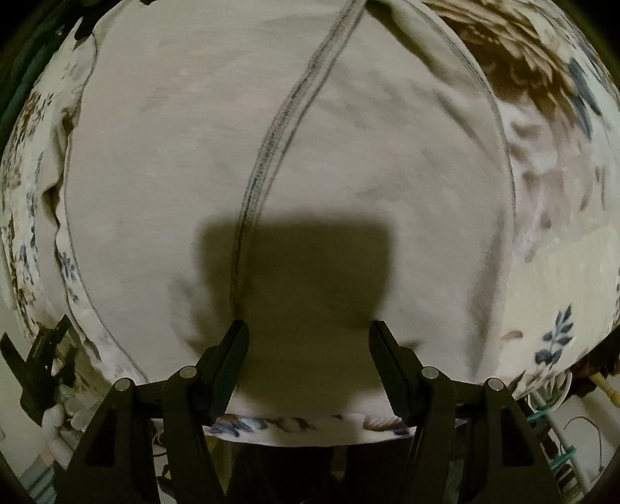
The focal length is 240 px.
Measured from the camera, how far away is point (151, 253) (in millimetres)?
121

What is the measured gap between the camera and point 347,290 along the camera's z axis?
12.0cm

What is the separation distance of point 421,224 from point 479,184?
1.64 inches

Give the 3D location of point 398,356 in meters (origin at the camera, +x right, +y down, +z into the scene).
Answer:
(0.036, 0.038, 0.086)

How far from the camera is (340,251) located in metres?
0.114

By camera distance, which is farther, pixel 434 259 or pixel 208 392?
pixel 434 259

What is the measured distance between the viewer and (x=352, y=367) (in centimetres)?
13.6

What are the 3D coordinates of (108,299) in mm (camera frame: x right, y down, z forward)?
(-158, 29, 135)

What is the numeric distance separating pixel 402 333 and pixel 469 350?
0.193 feet

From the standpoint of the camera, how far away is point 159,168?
0.338ft

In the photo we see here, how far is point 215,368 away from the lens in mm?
79

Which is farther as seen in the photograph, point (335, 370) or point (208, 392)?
point (335, 370)

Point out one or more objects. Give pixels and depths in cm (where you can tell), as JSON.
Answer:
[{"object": "floral bedspread", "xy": [550, 194]}, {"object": "small beige garment", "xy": [349, 155], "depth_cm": 9.8}]

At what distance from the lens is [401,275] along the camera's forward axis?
116mm

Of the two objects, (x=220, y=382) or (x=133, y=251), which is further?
(x=133, y=251)

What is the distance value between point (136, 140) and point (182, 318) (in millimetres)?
115

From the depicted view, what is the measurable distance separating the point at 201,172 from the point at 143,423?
113 millimetres

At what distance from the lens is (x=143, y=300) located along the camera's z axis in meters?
0.132
